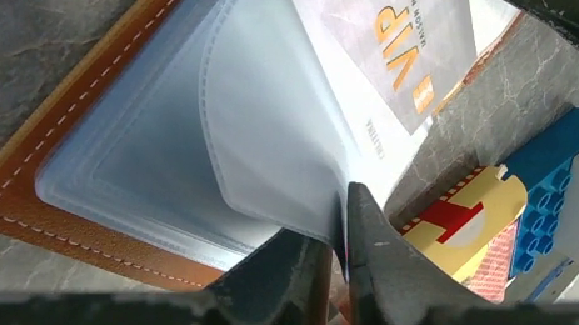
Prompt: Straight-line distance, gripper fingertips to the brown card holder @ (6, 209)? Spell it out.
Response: three inches

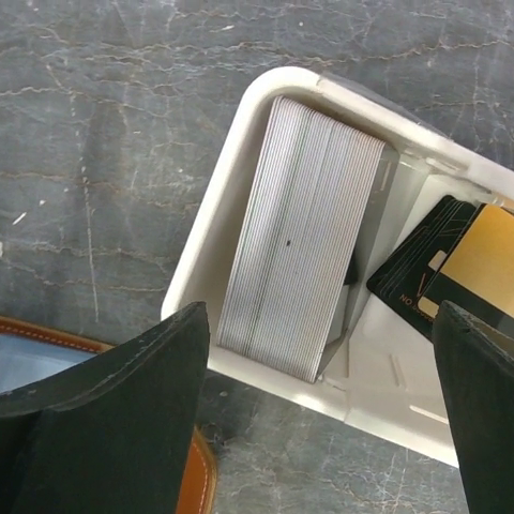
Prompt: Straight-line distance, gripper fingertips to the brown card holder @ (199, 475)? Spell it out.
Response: five inches

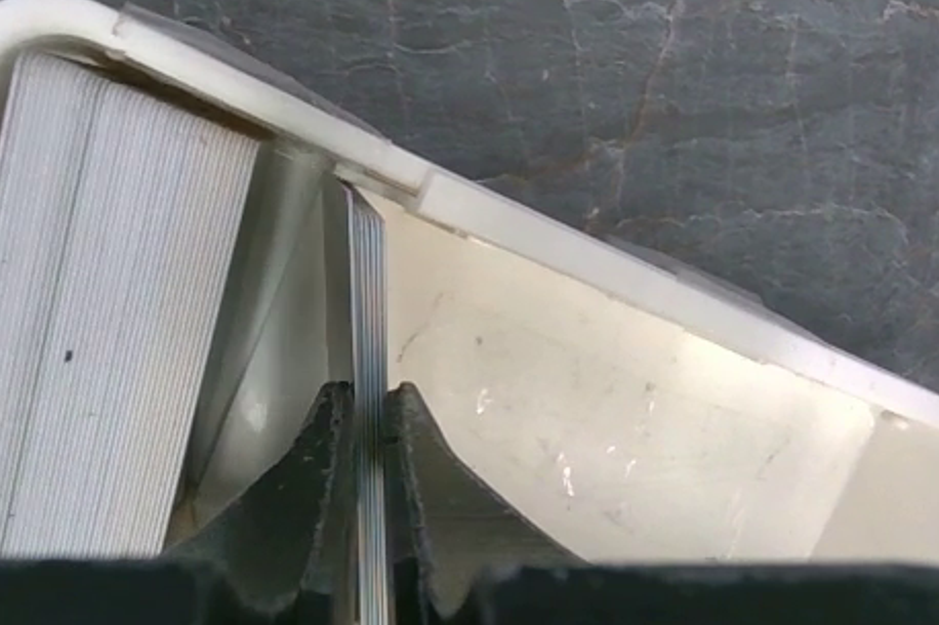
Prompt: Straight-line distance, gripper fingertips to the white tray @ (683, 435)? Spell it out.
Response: five inches

